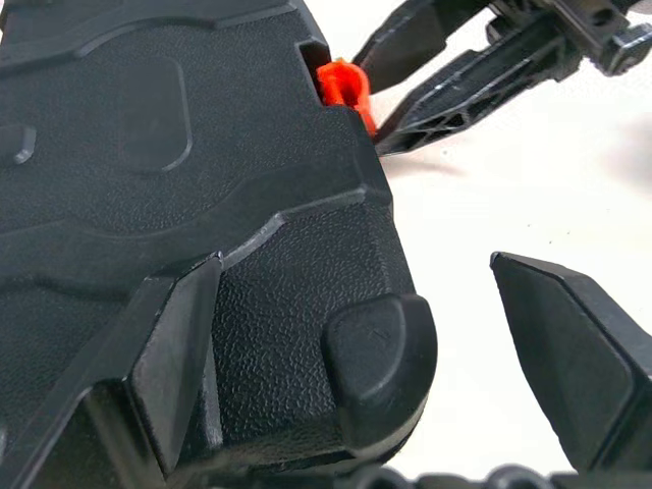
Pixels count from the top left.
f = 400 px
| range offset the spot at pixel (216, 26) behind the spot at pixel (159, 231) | 1.8 inches. |
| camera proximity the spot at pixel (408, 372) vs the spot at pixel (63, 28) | The spot at pixel (408, 372). |
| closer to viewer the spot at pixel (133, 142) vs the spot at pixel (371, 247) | The spot at pixel (371, 247). |
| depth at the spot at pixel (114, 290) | 4.3 inches. |
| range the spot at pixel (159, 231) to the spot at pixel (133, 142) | 1.6 inches. |
